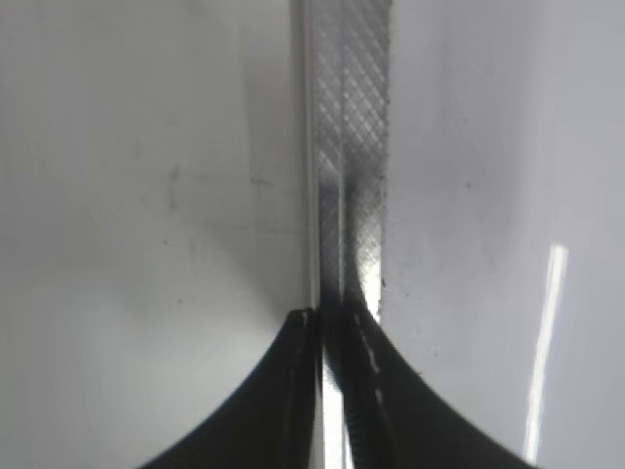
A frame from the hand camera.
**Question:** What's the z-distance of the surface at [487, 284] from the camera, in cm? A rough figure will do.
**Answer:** Close to 13 cm.

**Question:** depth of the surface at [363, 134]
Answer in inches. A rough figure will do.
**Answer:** The surface at [363, 134] sits about 4 in away.

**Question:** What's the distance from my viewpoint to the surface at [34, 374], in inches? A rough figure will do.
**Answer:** Roughly 5 in.

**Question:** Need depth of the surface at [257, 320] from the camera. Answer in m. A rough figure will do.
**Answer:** Around 0.12 m.

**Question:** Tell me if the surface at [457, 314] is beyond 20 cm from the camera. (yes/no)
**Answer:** No.

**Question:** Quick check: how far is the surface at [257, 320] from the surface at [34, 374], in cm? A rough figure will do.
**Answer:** My estimate is 6 cm.

